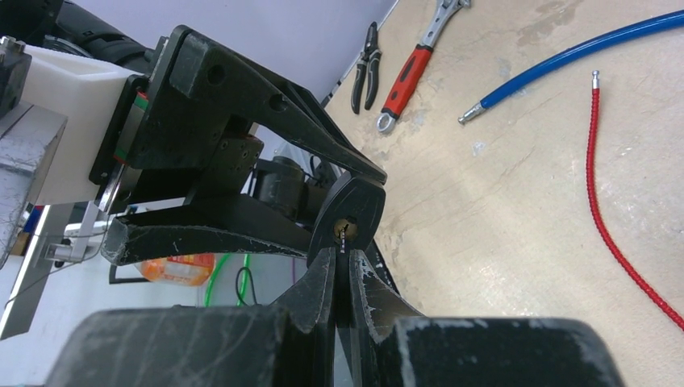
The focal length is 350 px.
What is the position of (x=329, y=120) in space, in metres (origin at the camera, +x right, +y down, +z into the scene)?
(-0.011, -0.046, 0.210)

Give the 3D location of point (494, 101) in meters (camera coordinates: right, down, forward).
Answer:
(0.161, -0.106, 0.383)

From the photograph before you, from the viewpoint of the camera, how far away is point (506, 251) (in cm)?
33.5

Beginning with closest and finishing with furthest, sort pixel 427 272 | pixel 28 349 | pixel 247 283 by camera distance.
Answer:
1. pixel 427 272
2. pixel 247 283
3. pixel 28 349

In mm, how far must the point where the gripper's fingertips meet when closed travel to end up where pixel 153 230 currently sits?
85

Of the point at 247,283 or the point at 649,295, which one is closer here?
the point at 649,295

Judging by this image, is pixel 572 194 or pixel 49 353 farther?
pixel 49 353

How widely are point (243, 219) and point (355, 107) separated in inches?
16.91

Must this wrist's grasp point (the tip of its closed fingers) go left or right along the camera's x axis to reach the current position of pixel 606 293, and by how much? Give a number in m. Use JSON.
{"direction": "right", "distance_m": 0.200}

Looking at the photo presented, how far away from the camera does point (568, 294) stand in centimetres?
28.5

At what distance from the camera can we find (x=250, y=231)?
191 millimetres

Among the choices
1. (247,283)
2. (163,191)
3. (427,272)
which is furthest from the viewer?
(247,283)

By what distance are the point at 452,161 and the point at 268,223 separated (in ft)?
0.89

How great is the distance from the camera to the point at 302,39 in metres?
0.65

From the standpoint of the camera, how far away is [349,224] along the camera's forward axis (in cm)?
17.8

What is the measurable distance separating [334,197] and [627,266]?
237mm

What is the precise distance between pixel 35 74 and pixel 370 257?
1.310 ft

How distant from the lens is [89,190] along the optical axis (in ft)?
0.48

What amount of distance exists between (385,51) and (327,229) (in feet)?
1.58

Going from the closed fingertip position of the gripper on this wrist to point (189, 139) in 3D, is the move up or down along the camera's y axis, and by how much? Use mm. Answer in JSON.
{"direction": "up", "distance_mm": 53}

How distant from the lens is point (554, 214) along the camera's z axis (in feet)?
1.02

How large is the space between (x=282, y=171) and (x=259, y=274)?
11.56 inches

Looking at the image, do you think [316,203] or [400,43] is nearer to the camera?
[316,203]

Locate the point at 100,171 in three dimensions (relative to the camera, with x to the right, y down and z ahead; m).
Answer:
(-0.103, -0.011, 0.144)

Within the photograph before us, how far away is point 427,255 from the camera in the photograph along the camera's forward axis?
40.4 cm

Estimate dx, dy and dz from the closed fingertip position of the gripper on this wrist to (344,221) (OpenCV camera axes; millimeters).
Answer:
(0, -15, 29)

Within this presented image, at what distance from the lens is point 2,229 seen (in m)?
0.09
